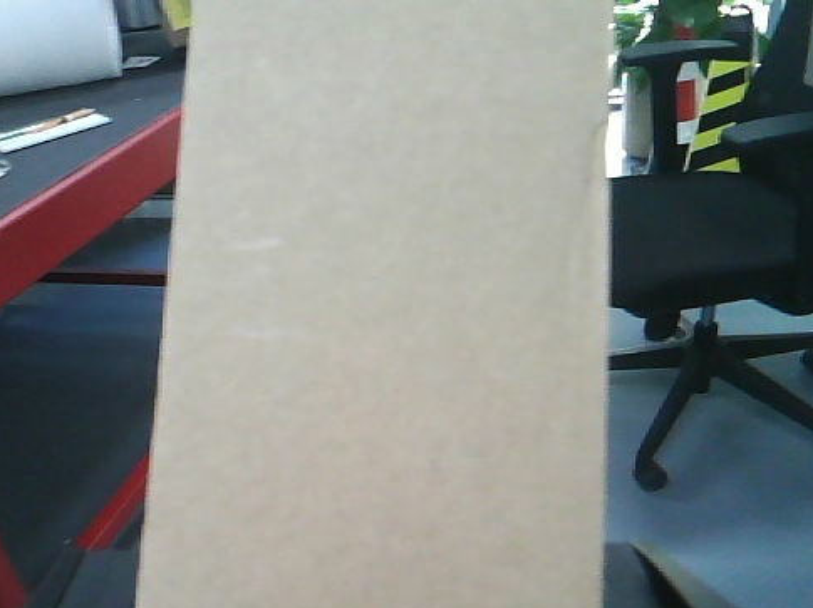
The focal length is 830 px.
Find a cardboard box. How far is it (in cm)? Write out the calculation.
Position in the image: (378, 404)
Endpoints: (158, 399), (606, 405)
Apparent size = √((606 − 158)² + (405 − 399)²) = 448 px
Actual size ≈ 4.6 cm
Depth = focal length × actual size ÷ apparent size = 830 × 4.6 ÷ 448 = 8.5 cm
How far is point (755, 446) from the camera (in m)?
1.696
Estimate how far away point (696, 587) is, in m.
0.094
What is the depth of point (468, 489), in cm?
8.3
